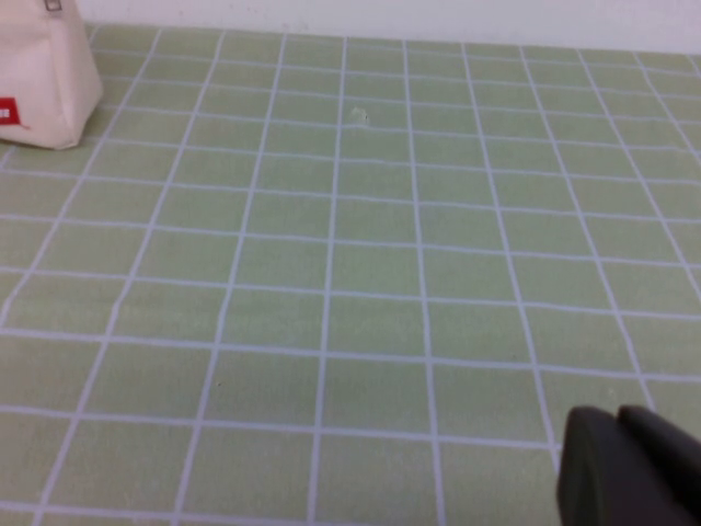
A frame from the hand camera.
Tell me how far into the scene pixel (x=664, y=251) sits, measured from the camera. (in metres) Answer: That's 0.379 metres.
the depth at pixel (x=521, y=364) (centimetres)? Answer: The camera is 31.1 centimetres from pixel (x=521, y=364).
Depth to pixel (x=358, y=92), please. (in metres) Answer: 0.488 metres from the camera.
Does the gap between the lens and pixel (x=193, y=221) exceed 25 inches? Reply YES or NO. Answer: NO.
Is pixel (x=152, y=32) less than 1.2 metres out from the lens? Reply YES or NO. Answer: YES.
